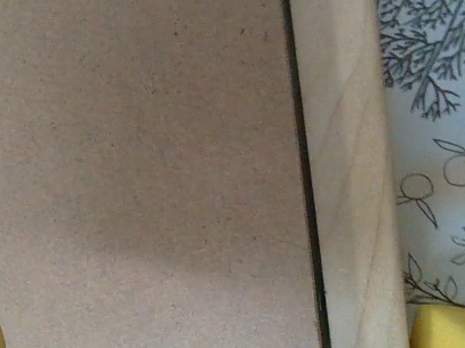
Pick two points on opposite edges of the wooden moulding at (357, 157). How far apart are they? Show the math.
Real span: about 1.7 cm
Opposite edges: (310, 163), (388, 154)
Apparent span = sqrt((388 - 310)^2 + (163 - 154)^2) = 79 px
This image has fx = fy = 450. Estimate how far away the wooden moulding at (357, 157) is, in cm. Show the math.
Depth = focal length * real span / apparent span = 450 * 1.7 / 79 = 9.7 cm
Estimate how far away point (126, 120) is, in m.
0.12
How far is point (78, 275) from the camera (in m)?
0.13
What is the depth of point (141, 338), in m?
0.12
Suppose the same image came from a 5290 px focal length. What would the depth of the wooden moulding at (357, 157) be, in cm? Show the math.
Depth = focal length * real span / apparent span = 5290 * 1.7 / 79 = 113.8 cm
